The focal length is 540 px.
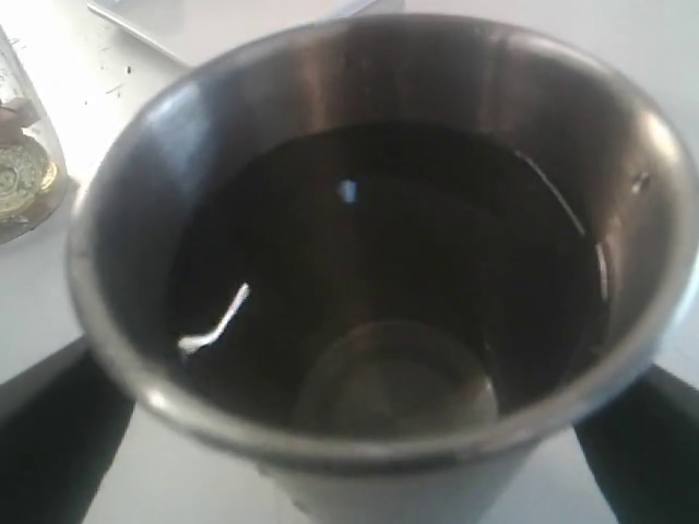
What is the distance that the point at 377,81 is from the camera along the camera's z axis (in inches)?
4.66

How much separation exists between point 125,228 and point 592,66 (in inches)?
3.36

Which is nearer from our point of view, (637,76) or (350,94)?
(350,94)

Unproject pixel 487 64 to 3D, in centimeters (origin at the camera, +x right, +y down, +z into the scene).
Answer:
(2.8, -3.5, 10.8)

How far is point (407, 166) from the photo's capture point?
135 mm

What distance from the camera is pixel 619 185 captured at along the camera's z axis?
3.64 inches

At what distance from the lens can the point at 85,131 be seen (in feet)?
1.062

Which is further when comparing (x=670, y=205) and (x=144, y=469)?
(x=144, y=469)

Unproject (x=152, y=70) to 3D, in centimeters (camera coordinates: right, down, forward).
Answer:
(-13.2, -11.4, 36.6)

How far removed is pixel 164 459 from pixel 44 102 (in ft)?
0.888

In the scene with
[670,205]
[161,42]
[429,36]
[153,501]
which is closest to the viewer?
[670,205]

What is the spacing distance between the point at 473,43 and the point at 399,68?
0.016 metres

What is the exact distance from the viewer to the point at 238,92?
0.363 feet

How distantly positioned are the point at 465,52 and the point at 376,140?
30mm

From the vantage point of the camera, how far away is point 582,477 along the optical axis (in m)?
0.166

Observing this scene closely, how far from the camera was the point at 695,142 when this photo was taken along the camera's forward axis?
26.3cm

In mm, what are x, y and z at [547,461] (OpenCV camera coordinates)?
(63, 70, 170)

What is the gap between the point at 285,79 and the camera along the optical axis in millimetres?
114

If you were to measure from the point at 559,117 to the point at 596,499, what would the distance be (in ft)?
0.397

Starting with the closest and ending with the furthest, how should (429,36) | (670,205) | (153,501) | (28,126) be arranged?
(670,205) → (429,36) → (153,501) → (28,126)

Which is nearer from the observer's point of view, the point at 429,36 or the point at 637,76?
the point at 429,36

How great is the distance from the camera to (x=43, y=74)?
14.85 inches
